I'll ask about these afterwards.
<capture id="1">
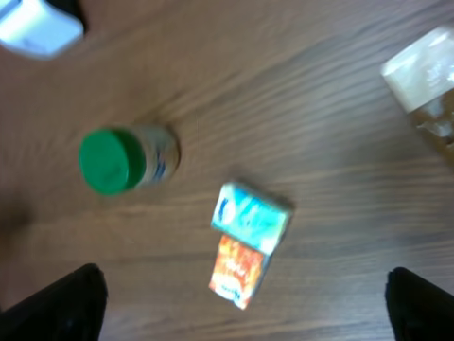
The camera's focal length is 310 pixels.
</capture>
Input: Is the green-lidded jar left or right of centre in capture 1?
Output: left
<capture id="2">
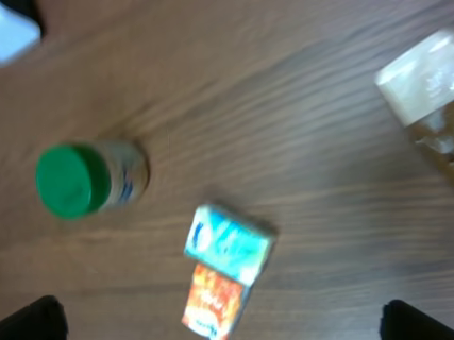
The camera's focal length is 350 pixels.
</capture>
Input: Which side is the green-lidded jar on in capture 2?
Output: left
